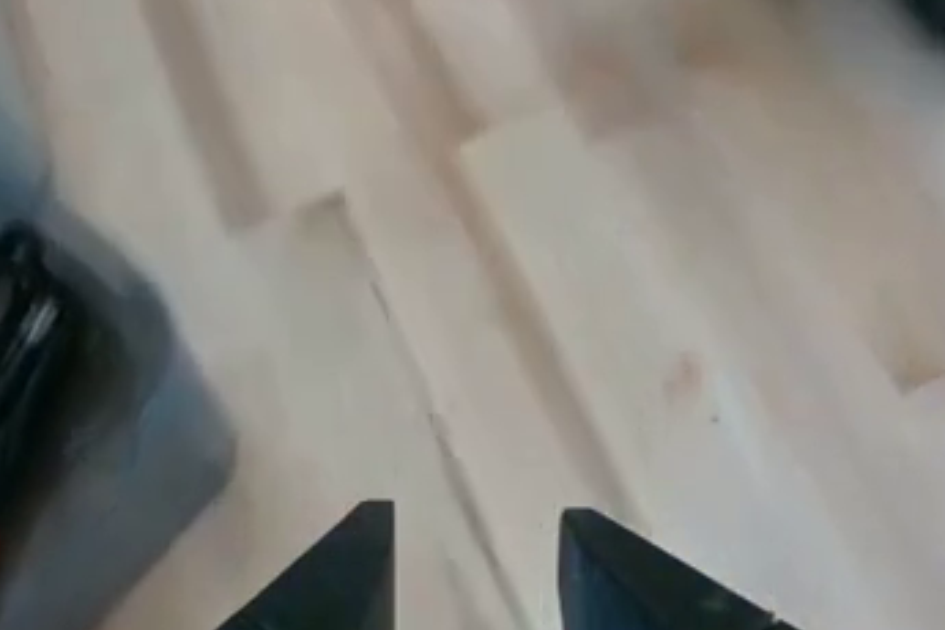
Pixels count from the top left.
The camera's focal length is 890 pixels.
(1) The gripper needs to line up with the grey bin at (105, 480); what side-to-side move does that take, in inches? No need to be exact.
Solution: That's 4in to the left.
(2) if the hand moves 3in straight ahead, does it still fall short of the grey bin at (105, 480)
Write 1 for yes and 0 for no.
Solution: 1
